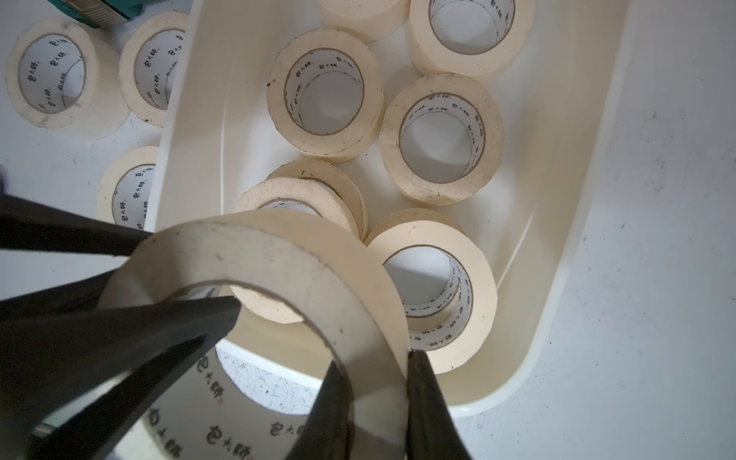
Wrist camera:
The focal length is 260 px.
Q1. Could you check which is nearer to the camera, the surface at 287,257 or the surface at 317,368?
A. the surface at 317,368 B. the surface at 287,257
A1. B. the surface at 287,257

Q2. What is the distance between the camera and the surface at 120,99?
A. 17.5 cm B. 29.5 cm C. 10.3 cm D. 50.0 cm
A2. B. 29.5 cm

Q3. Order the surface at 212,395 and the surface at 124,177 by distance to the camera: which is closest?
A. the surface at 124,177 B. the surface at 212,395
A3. B. the surface at 212,395

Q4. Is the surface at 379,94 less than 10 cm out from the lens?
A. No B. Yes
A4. A. No

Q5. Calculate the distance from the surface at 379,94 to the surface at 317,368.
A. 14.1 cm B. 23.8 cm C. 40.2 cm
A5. B. 23.8 cm

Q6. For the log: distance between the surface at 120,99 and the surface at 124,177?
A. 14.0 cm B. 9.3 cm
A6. B. 9.3 cm

